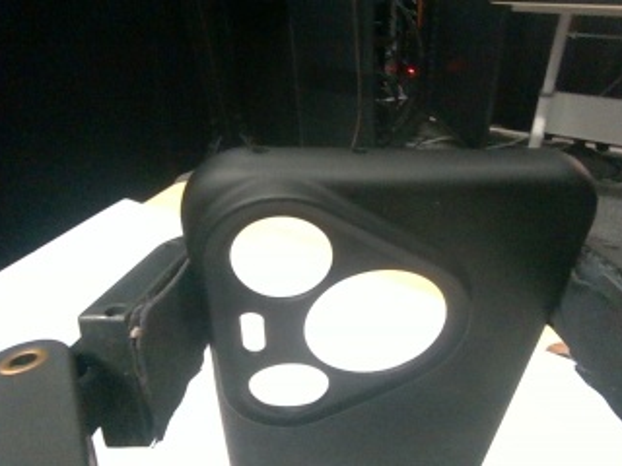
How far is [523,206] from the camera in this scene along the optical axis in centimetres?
7.4

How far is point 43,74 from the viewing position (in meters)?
1.022

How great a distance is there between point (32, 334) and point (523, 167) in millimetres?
445

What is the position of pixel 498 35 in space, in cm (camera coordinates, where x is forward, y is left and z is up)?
(129.9, -59.8, 62.9)

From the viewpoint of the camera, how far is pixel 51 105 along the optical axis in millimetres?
1053

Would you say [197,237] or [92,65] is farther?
[92,65]

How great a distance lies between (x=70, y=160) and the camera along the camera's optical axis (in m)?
1.133

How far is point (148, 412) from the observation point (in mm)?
73

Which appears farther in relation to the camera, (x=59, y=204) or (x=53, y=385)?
(x=59, y=204)

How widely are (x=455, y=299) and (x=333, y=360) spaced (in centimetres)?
2.8

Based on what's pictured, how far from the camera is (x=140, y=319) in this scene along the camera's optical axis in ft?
0.226

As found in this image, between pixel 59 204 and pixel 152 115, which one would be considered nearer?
pixel 59 204

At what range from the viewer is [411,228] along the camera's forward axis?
7.5 centimetres

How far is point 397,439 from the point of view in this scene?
3.92 inches

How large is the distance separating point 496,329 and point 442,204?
3.2 cm

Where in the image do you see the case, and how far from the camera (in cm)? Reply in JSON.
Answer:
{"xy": [512, 253], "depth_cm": 7.8}

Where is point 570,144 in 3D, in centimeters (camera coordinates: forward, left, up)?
(182.8, -117.6, 40.1)

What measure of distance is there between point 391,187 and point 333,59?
1.391 meters
